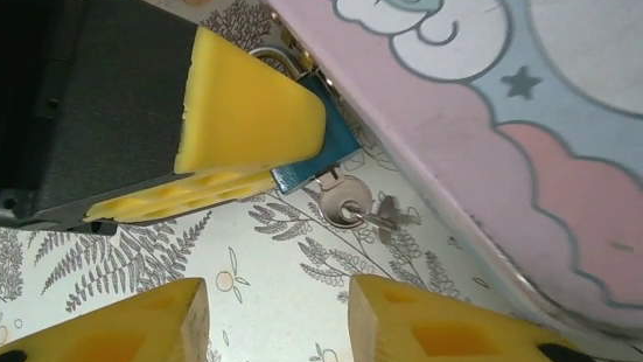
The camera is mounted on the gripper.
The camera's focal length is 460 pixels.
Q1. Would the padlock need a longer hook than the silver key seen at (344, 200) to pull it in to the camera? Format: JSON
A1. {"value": "no"}

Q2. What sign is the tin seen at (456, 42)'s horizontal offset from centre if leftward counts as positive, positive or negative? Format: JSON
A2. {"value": "negative"}

